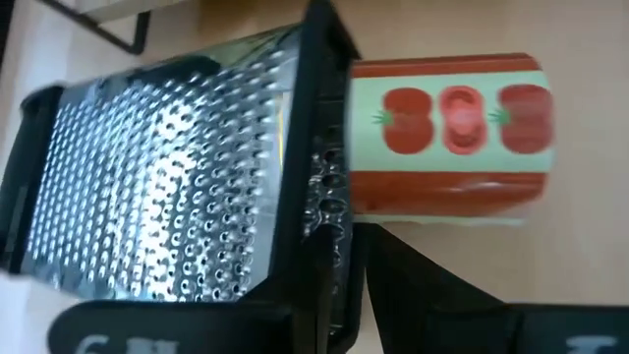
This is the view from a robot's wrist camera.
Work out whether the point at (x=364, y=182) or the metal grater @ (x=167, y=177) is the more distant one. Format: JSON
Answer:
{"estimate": "metal grater @ (x=167, y=177)"}
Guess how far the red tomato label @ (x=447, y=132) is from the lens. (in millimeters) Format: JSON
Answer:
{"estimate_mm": 88}
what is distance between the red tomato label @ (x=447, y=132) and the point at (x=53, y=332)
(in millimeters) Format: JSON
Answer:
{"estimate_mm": 90}
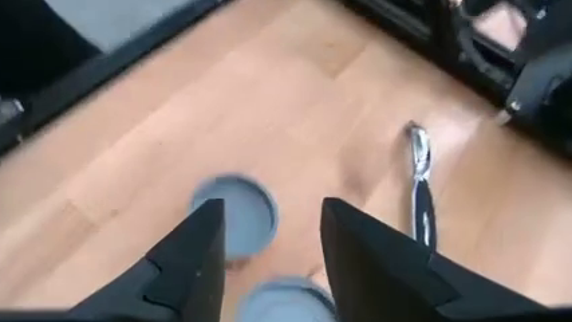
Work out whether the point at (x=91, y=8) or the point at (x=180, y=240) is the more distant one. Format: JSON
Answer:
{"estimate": "point at (x=91, y=8)"}
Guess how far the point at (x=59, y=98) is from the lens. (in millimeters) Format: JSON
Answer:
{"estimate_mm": 346}
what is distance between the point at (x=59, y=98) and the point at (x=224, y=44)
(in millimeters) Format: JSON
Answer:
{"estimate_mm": 168}
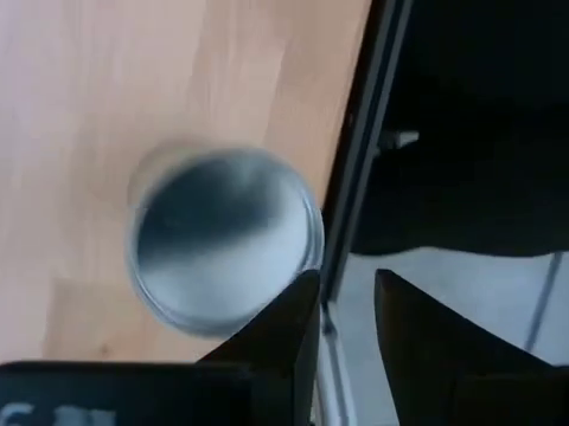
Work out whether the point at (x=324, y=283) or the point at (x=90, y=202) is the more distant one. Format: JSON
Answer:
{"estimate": "point at (x=324, y=283)"}
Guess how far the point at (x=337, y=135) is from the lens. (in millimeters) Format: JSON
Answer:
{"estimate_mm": 250}
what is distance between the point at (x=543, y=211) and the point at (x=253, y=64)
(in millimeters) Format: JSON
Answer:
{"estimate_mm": 462}
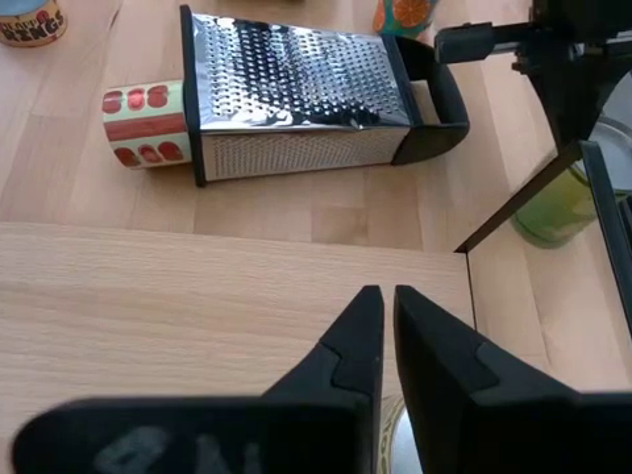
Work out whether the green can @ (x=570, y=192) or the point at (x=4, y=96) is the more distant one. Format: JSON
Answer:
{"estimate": "point at (x=4, y=96)"}
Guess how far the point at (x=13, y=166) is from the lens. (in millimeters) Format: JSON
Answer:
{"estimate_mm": 353}
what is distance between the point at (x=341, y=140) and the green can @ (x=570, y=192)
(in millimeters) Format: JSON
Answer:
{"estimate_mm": 174}
